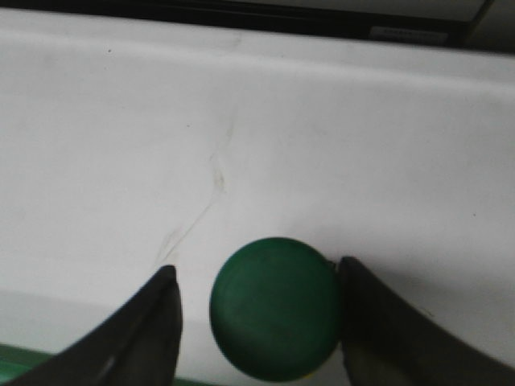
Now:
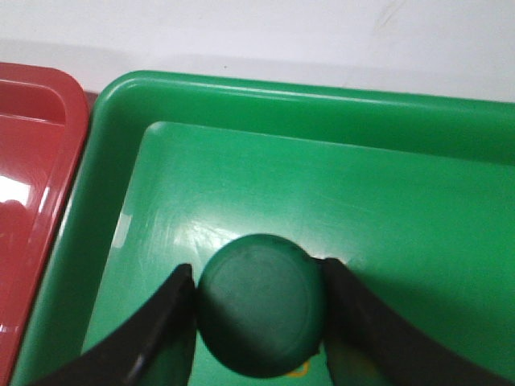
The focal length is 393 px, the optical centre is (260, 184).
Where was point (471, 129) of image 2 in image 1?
out of view
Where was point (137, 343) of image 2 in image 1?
on the gripper
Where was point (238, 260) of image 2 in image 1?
moved
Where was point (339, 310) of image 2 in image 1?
on the gripper
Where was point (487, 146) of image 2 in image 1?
out of view
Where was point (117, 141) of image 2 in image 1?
out of view
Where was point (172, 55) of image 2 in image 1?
out of view
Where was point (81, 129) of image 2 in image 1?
out of view
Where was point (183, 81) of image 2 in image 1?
out of view
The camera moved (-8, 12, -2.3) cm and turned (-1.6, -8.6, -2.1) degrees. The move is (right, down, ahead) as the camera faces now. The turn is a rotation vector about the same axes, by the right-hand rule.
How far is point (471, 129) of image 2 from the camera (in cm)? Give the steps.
Match in image 1: out of view, so can't triangulate
Depth by eye ≈ 17.1 cm
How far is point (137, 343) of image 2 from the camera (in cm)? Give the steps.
Match in image 1: it moves with the camera, so can't triangulate
Depth by eye ≈ 7.4 cm
